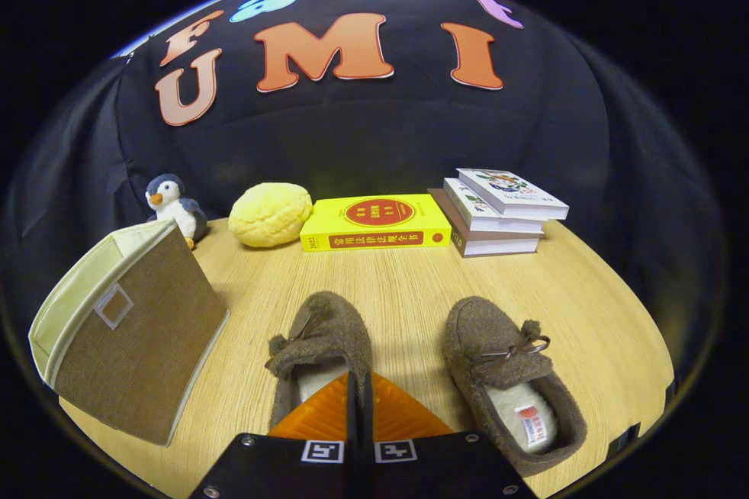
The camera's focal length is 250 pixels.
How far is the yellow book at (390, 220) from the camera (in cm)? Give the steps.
Actual size: about 25.1 cm
Opposite edges: (304, 225), (445, 218)
Size in pixels = sqrt((445 - 304)^2 + (225 - 218)^2) = 141 px
Depth = focal length * actual size / size in pixels = 250 * 25.1 / 141 = 44.5 cm
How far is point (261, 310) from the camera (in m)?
0.317
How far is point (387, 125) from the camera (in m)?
0.517
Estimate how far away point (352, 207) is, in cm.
47.8
